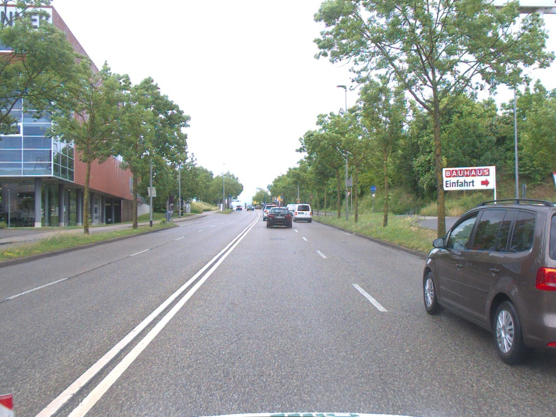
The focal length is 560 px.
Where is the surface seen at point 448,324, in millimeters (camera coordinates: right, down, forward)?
(2290, 1479, 7499)

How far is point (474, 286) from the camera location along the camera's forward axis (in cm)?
653

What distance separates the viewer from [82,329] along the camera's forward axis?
7.22 m

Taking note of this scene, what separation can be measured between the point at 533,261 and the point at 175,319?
460 cm

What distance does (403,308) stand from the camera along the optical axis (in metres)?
8.68

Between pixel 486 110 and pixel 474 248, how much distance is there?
50.0m

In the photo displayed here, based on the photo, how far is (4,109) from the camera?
19.5m

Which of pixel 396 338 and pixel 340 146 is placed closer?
pixel 396 338

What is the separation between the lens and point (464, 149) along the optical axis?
4752 cm

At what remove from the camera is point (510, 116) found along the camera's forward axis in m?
49.8

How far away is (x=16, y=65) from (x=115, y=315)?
14253 mm

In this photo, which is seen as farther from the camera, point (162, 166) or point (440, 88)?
point (162, 166)

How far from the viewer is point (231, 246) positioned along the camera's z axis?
21672mm

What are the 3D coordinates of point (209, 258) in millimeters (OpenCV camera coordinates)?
(-2082, 1441, 17161)

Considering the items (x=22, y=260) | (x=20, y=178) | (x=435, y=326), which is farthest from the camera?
(x=20, y=178)

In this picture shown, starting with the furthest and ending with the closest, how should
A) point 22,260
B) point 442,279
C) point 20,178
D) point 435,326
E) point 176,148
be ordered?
point 20,178 > point 176,148 > point 22,260 > point 442,279 > point 435,326

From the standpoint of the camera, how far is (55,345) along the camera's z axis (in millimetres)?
6488

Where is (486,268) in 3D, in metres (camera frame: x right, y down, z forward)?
(2.36, 0.64, 6.33)

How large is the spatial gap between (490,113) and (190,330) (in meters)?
50.7

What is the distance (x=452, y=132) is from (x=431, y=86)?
2996cm

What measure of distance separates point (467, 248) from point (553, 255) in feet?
7.21

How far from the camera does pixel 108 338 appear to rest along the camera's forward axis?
6675 millimetres

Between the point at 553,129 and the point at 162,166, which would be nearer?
the point at 553,129
